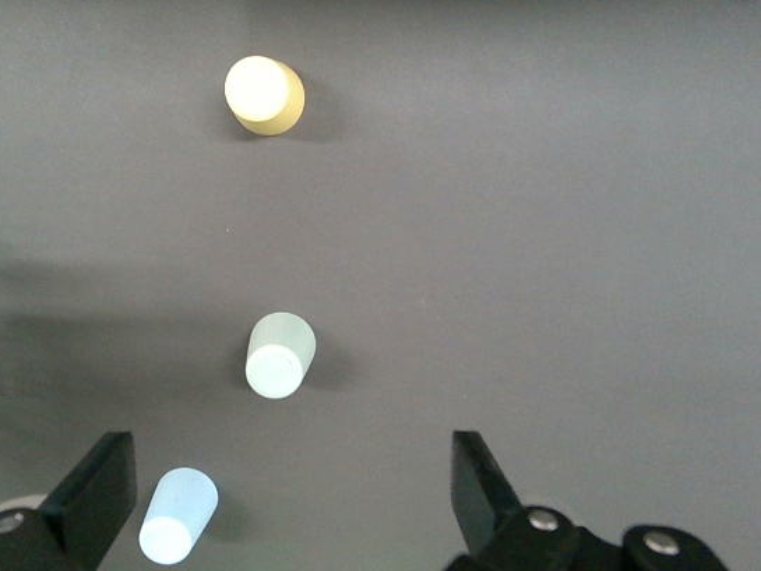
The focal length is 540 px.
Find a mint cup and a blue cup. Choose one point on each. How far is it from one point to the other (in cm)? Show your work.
Mint cup: pixel (282, 355), depth ≈ 52.3 cm
Blue cup: pixel (178, 517), depth ≈ 57.2 cm
Gap across the image ≈ 21.5 cm
Depth gap = 57.2 - 52.3 = 4.9 cm
Distance = sqrt(gap across the image^2 + depth gap^2) = sqrt(21.5^2 + 4.9^2) = 22.1 cm
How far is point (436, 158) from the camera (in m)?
0.57
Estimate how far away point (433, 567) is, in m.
0.66
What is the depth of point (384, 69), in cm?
55.6
